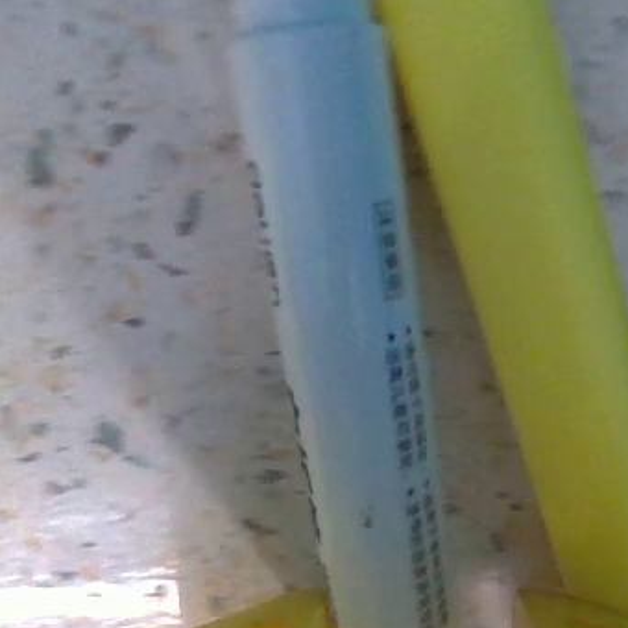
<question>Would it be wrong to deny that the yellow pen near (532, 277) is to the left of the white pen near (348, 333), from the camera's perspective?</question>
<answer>no</answer>
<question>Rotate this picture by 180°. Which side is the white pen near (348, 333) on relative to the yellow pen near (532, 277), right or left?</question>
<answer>right</answer>
